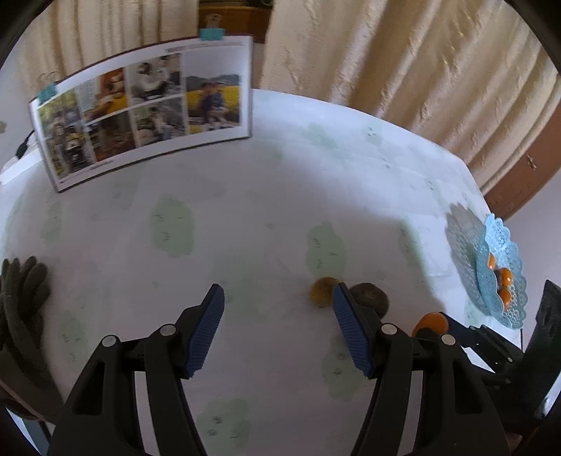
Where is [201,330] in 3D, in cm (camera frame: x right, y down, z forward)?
(-3.2, 4.2, 8.0)

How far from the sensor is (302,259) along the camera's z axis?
0.20 meters

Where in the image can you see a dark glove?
(21, 301)

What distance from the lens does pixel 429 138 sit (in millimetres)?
641

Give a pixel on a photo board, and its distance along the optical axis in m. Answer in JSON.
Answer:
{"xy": [143, 112], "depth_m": 0.182}

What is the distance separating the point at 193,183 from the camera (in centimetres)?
22.0

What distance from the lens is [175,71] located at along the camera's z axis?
0.17 meters

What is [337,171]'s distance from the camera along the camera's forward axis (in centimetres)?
26.8

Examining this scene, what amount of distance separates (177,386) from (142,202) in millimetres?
204

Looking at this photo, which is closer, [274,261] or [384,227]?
[274,261]

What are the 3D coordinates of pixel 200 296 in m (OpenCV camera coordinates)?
(-0.065, 0.054, 0.167)

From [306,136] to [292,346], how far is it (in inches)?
10.66

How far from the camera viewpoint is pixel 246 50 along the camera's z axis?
182 millimetres

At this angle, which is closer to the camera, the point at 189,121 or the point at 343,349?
the point at 343,349

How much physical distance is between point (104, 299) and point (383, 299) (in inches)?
10.03

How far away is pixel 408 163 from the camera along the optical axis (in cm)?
32.3

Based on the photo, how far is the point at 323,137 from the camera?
30.0 centimetres

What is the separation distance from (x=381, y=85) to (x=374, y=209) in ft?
1.41

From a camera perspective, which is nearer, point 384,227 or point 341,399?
point 341,399
